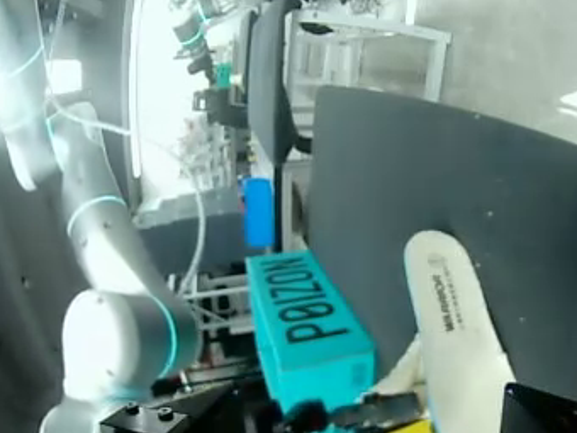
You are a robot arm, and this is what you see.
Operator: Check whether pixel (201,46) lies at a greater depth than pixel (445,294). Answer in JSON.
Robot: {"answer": true}
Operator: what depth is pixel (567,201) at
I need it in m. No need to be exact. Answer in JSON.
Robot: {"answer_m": 0.18}
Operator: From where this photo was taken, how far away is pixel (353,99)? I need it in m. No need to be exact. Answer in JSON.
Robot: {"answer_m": 0.55}
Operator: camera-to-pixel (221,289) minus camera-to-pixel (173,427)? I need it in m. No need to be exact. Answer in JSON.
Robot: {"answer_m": 4.11}
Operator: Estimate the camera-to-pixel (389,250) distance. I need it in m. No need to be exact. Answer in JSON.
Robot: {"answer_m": 0.46}
